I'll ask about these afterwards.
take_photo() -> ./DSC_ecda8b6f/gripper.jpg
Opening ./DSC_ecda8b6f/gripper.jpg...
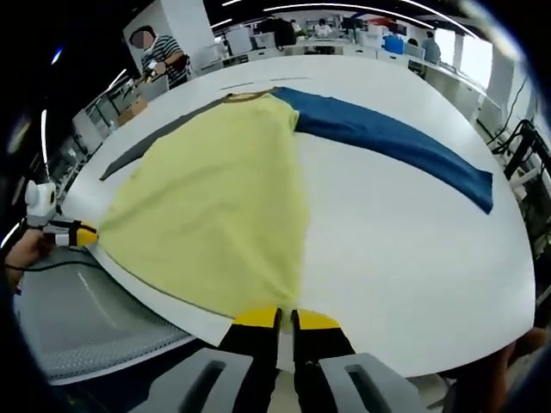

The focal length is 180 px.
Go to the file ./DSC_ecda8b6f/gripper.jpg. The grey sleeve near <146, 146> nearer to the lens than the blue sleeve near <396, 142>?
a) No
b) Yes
a) No
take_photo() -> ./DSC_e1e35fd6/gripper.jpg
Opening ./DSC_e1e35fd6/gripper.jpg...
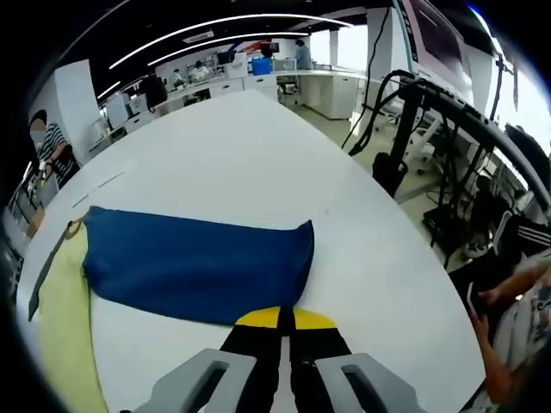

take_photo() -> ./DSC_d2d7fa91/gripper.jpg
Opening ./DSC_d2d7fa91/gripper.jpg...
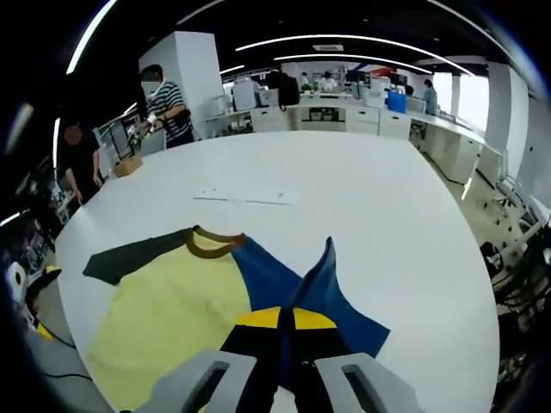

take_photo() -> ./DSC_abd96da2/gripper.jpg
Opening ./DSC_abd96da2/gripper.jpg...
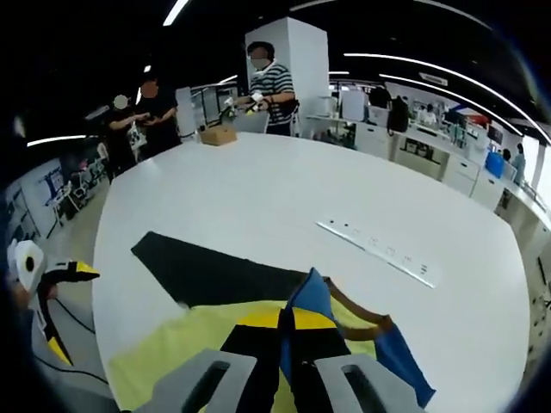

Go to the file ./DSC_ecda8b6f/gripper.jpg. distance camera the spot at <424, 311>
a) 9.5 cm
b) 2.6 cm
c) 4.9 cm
a) 9.5 cm
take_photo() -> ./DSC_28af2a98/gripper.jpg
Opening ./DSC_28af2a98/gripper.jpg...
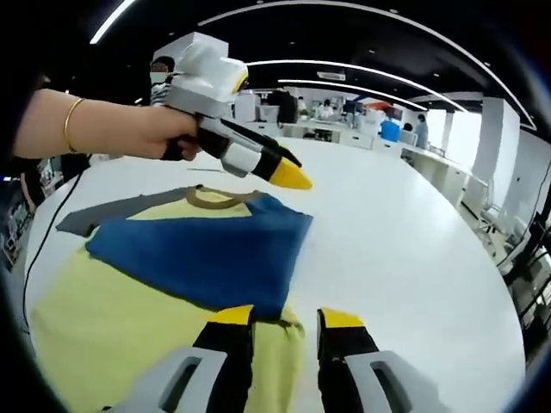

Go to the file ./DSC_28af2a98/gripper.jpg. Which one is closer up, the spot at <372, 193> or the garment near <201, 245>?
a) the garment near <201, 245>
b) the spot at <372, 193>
a) the garment near <201, 245>
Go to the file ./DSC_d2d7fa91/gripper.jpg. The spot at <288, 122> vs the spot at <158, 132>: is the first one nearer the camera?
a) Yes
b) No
b) No
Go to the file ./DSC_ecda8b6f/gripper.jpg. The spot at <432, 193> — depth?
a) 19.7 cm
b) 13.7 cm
b) 13.7 cm
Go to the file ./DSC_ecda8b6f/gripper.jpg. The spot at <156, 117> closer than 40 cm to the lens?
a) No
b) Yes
a) No
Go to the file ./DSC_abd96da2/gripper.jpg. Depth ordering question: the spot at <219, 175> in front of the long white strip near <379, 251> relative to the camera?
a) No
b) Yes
a) No
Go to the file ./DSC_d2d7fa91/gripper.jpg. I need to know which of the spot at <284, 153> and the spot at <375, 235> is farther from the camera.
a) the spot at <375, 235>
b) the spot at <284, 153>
b) the spot at <284, 153>
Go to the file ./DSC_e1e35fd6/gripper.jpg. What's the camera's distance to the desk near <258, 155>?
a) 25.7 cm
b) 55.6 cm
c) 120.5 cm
a) 25.7 cm
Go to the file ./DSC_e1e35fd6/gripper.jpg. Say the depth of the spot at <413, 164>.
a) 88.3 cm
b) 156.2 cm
b) 156.2 cm
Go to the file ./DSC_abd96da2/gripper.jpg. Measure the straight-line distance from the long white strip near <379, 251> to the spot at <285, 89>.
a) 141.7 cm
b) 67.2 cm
a) 141.7 cm
